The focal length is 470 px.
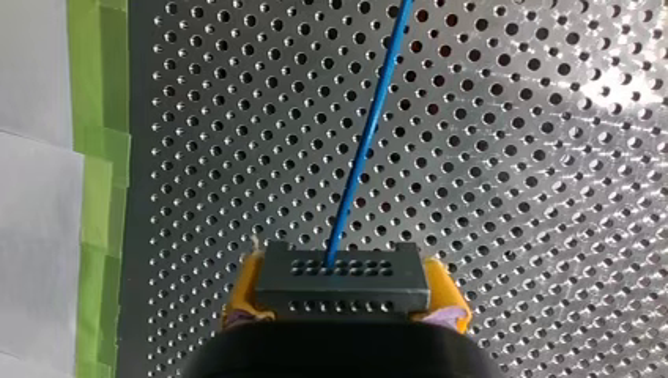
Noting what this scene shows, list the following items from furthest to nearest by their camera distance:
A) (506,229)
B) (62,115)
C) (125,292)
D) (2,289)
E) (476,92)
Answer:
(2,289)
(125,292)
(62,115)
(506,229)
(476,92)

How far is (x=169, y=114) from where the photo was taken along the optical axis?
37.7cm

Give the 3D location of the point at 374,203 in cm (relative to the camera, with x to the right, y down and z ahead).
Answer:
(3.0, 0.1, 37.1)

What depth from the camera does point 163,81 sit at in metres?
0.367

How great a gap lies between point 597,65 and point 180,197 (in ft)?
1.068

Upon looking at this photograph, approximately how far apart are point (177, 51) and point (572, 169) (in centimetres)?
30.2

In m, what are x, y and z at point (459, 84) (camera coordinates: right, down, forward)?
(0.087, -0.083, 0.334)

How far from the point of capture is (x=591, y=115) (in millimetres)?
328

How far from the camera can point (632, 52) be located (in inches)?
12.33

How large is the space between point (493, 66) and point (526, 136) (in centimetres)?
5.5

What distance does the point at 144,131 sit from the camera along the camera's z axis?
1.252 ft

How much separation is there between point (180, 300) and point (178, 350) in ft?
0.176

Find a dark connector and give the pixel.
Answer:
[341,277]

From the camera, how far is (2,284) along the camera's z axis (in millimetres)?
463

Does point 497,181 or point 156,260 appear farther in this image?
point 156,260

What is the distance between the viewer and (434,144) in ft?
1.146

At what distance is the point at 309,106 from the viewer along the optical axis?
357 millimetres

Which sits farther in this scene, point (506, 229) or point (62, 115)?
point (62, 115)
